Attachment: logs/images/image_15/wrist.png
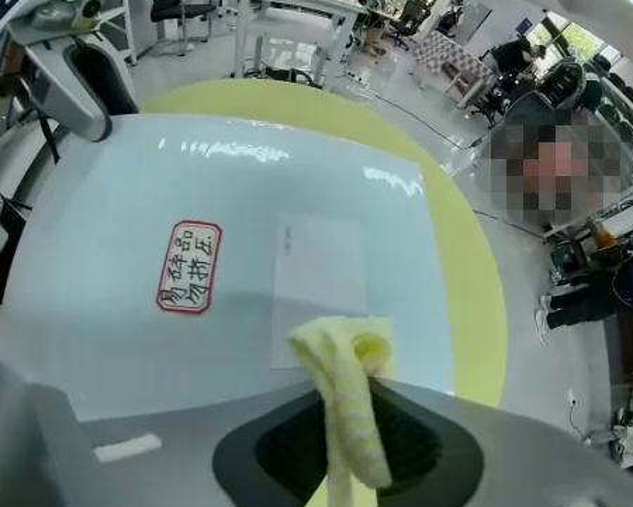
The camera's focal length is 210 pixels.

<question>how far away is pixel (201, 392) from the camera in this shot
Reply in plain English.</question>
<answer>Pixel (201, 392) has a depth from the camera of 10.1 cm.</answer>
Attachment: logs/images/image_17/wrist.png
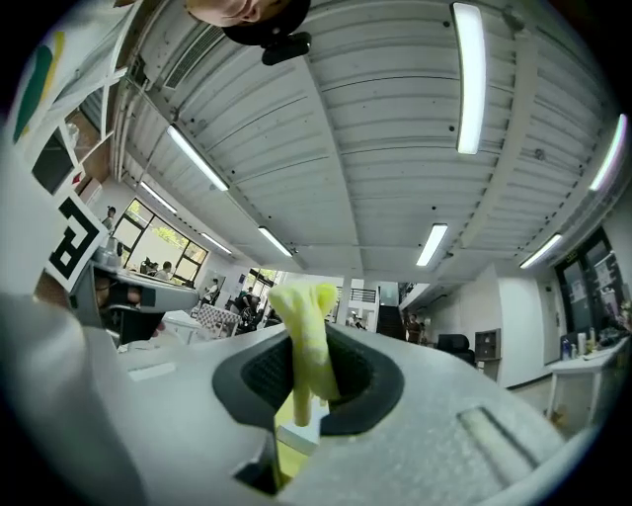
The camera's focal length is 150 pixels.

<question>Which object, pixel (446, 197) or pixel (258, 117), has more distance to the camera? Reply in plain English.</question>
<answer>Comparing pixel (446, 197) with pixel (258, 117), the object at greater depth is pixel (446, 197).</answer>
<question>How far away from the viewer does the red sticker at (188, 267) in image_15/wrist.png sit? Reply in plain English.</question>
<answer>The red sticker at (188, 267) in image_15/wrist.png is at a depth of 11.3 cm.</answer>
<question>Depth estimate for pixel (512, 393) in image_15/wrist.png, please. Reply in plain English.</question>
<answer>The camera is separated from pixel (512, 393) in image_15/wrist.png by 86.4 cm.</answer>
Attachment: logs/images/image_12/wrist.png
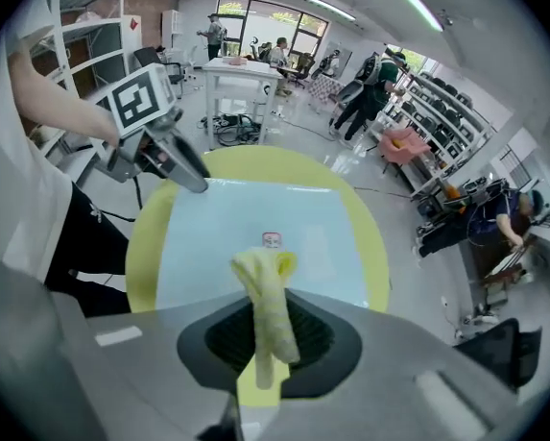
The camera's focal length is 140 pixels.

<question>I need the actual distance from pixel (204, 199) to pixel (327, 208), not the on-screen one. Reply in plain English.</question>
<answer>The segment joining pixel (204, 199) and pixel (327, 208) has a length of 22.4 cm.</answer>
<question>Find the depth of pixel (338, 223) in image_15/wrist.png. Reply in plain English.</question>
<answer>Pixel (338, 223) in image_15/wrist.png lies at roughly 14.0 cm from the camera.</answer>
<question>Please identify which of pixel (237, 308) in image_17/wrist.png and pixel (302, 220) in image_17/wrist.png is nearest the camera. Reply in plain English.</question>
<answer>Comparing pixel (237, 308) in image_17/wrist.png and pixel (302, 220) in image_17/wrist.png, the smaller distance from the camera belongs to pixel (302, 220) in image_17/wrist.png.</answer>
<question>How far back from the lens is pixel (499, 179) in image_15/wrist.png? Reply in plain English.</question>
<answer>The distance from the camera to pixel (499, 179) in image_15/wrist.png comes out to 185.9 cm.</answer>
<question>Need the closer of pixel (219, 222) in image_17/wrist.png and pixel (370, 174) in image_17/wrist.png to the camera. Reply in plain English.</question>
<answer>Comparing how far pixel (219, 222) in image_17/wrist.png and pixel (370, 174) in image_17/wrist.png are from the camera, the nearer is pixel (370, 174) in image_17/wrist.png.</answer>
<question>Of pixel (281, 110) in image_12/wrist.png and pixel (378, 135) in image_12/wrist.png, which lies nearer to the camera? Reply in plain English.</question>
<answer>Weighing pixel (281, 110) in image_12/wrist.png against pixel (378, 135) in image_12/wrist.png for camera distance, the nearer is pixel (281, 110) in image_12/wrist.png.</answer>
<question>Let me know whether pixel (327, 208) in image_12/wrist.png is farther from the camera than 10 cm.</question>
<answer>yes</answer>
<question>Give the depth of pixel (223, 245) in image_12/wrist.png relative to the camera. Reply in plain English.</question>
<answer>The scene depth at pixel (223, 245) in image_12/wrist.png is 19.6 cm.</answer>
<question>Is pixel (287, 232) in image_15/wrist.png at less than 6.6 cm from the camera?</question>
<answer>no</answer>
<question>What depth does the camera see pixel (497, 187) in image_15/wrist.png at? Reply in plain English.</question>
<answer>The estimated depth of pixel (497, 187) in image_15/wrist.png from the camera is 176.5 cm.</answer>
